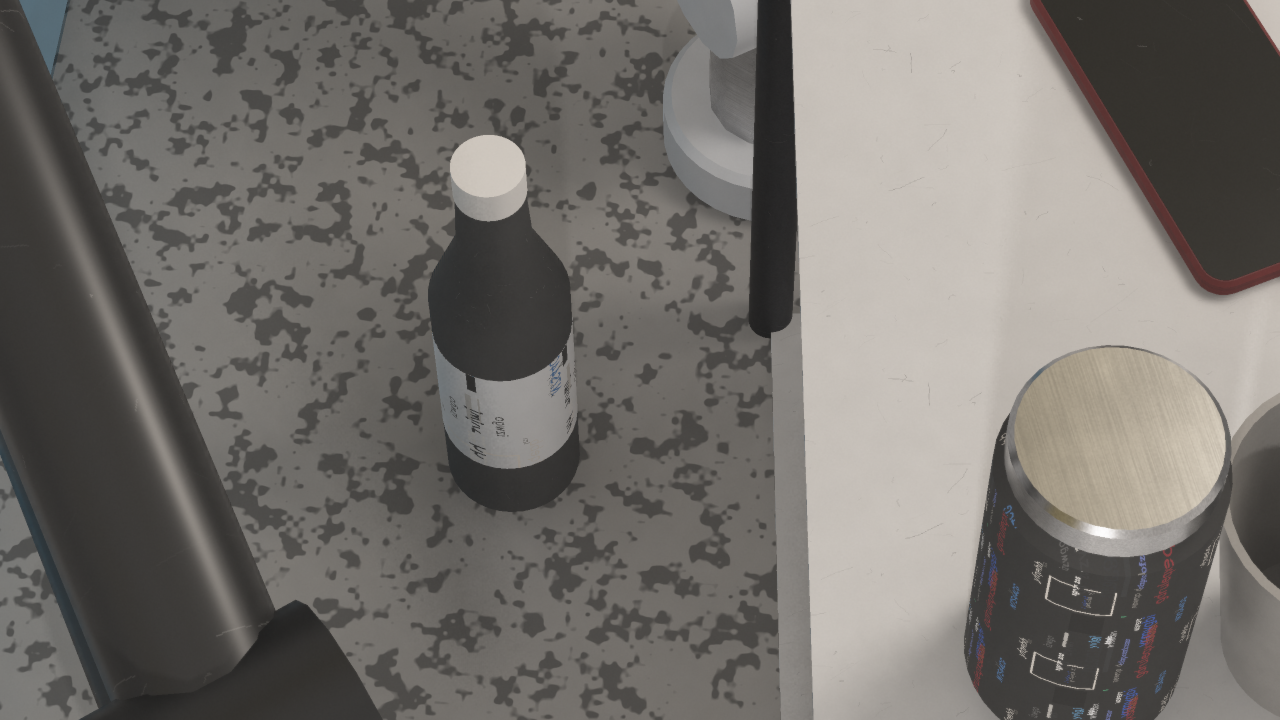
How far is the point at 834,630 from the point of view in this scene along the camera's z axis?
3.637 feet

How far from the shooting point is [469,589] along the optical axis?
4.833 feet

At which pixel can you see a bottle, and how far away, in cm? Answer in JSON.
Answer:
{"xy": [503, 339], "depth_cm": 137.1}

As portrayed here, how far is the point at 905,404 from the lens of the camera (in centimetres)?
115.3

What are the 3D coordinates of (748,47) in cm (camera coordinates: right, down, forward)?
(4.8, -13.7, 145.4)

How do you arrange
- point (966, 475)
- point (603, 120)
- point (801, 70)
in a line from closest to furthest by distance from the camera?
1. point (966, 475)
2. point (801, 70)
3. point (603, 120)

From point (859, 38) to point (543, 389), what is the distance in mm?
252

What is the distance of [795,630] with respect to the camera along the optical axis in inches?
57.27

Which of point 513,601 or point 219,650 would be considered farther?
point 513,601

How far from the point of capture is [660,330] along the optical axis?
154.2 centimetres

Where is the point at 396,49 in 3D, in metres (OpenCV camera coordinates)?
(-0.120, -0.152, 1.628)

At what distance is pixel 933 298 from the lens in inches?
46.29

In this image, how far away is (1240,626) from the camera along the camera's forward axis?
105.4cm

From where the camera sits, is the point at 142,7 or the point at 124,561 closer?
the point at 124,561

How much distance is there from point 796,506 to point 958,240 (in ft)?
1.05

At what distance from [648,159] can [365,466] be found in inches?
8.34

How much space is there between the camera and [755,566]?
1.48m

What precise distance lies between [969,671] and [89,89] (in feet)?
2.26
